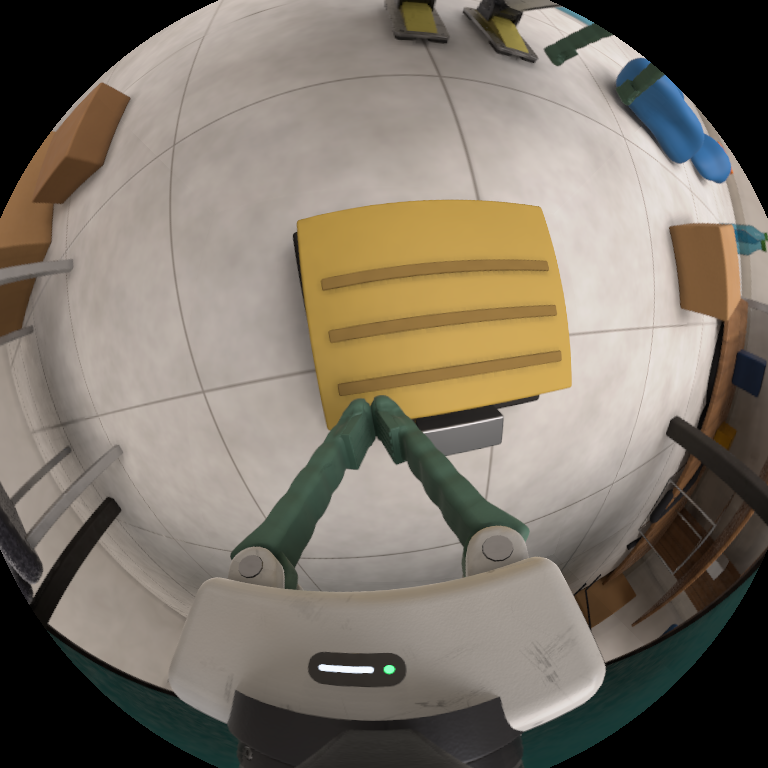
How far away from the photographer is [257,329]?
33.8cm

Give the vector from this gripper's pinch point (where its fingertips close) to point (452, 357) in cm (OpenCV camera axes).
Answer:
(7.2, -4.8, 5.5)

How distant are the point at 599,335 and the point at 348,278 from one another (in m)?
0.475

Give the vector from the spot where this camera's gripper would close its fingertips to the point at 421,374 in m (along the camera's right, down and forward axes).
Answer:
(0.042, -0.032, 0.053)

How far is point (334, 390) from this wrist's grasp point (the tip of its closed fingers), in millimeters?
73

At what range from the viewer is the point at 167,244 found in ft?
0.890

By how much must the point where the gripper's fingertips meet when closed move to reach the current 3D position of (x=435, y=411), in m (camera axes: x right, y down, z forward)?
(0.057, 0.003, 0.063)

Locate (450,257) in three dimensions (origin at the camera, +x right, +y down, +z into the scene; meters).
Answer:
(0.064, -0.122, 0.216)

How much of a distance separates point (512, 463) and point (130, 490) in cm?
111.5

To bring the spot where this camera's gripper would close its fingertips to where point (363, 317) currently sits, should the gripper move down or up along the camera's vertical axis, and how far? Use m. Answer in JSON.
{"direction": "up", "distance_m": 0.084}

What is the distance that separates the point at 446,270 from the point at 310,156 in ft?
0.921

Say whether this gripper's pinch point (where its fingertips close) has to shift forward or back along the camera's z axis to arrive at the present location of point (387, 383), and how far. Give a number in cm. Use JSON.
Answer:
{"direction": "forward", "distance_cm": 5.5}

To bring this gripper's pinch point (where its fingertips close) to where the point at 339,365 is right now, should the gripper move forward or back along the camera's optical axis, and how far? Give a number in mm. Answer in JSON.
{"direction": "forward", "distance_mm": 56}

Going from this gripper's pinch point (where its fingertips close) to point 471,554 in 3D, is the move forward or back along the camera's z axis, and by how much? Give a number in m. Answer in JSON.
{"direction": "back", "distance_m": 0.118}

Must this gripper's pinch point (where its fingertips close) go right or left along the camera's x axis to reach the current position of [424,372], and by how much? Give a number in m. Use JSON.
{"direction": "right", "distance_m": 0.044}

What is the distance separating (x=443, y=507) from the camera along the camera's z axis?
9.2 centimetres

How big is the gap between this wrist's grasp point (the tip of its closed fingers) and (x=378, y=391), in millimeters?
62

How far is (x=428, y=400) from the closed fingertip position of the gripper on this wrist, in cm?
7.9

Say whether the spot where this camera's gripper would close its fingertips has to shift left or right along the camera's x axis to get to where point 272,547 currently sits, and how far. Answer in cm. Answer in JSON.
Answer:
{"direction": "left", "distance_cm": 3.2}

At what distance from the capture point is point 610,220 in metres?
0.275
